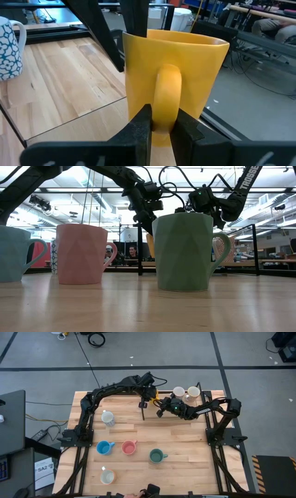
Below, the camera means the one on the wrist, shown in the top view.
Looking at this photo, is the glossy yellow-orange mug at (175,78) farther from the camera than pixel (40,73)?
no
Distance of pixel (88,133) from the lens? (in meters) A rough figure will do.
0.18
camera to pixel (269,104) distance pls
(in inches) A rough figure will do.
69
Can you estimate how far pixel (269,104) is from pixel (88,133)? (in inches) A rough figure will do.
86
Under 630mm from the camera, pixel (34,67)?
yes
